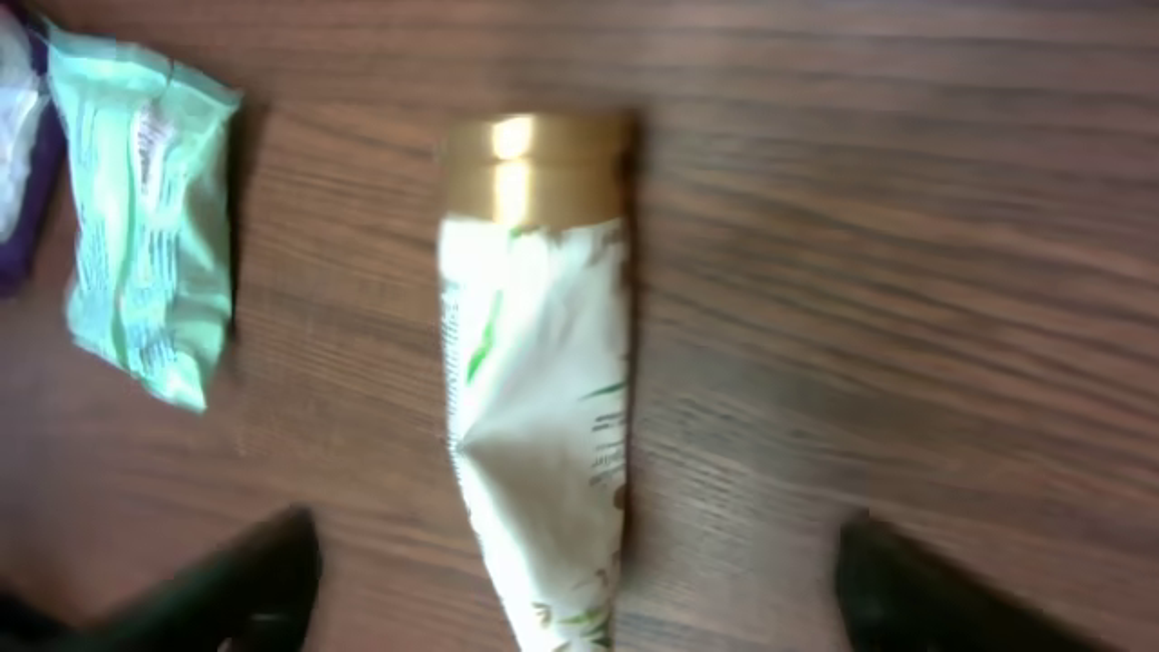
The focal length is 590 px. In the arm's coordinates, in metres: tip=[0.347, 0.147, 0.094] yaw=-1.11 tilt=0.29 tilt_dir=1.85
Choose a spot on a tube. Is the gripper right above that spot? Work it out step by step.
Tube: at (540, 399)
Going straight down, the gripper lands at: (667, 320)
Error right in the picture ≈ -0.032 m
Error up in the picture ≈ -0.018 m
Picture right, in the arm's axes = (cos(yaw), sin(yaw)) = (cos(-1.11), sin(-1.11)) = (0.445, -0.896)
Picture up, in the arm's axes = (-sin(yaw), cos(yaw)) = (0.896, 0.445)
Move = error right × picture right + error up × picture up = -0.032 × (0.445, -0.896) + (-0.018) × (0.896, 0.445) = (-0.030, 0.021) m
Target = tip + move = (0.347, 0.147) + (-0.030, 0.021) = (0.317, 0.168) m
Distance to move = √((-0.030)² + 0.021²) = 0.037 m
Lined up (within 0.02 m)? 0.037 ≥ 0.02, so no
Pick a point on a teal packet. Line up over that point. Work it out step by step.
Teal packet: at (147, 216)
Going straight down, the gripper lands at: (667, 320)
Error right in the picture ≈ -0.176 m
Error up in the picture ≈ 0.027 m
Picture right, in the arm's axes = (cos(yaw), sin(yaw)) = (cos(-1.11), sin(-1.11)) = (0.445, -0.896)
Picture up, in the arm's axes = (-sin(yaw), cos(yaw)) = (0.896, 0.445)
Move = error right × picture right + error up × picture up = -0.176 × (0.445, -0.896) + 0.027 × (0.896, 0.445) = (-0.054, 0.170) m
Target = tip + move = (0.347, 0.147) + (-0.054, 0.170) = (0.293, 0.317) m
Distance to move = √((-0.054)² + 0.170²) = 0.178 m
Lined up already (within 0.02 m)? 0.178 ≥ 0.02, so no
